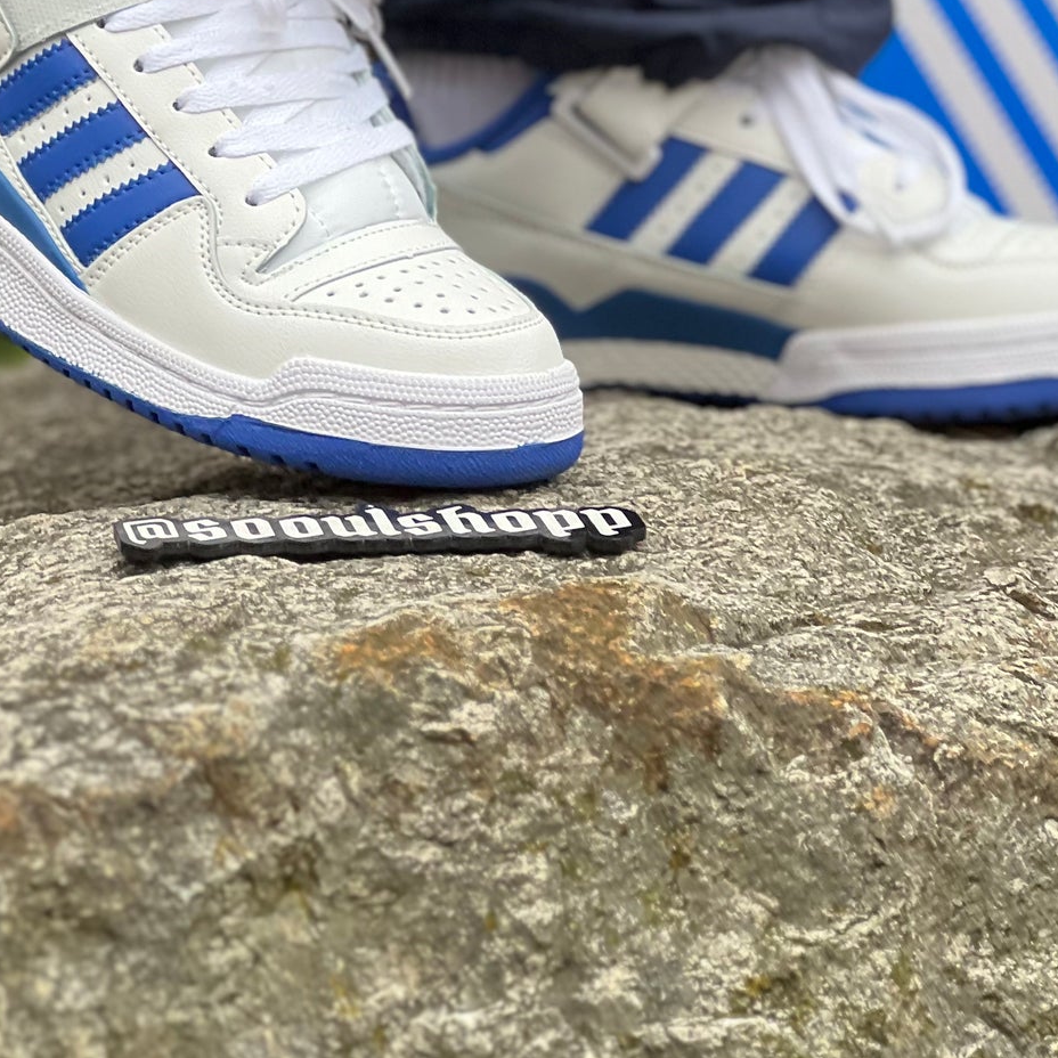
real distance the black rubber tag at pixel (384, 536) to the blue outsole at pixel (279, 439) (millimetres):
52
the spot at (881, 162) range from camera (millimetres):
1228
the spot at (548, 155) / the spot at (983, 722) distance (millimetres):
364
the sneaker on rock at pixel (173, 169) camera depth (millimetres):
1003
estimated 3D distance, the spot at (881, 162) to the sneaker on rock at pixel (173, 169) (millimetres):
340
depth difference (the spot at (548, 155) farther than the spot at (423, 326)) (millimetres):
250
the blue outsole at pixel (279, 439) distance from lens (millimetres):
981
